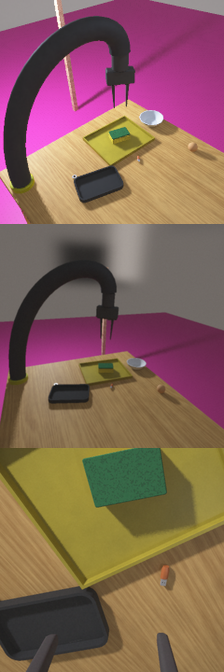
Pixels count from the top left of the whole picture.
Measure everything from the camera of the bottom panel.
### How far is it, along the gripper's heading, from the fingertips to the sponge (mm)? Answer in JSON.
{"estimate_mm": 177}

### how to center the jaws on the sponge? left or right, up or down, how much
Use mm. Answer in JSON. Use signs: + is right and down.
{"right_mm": 5, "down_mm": -54}

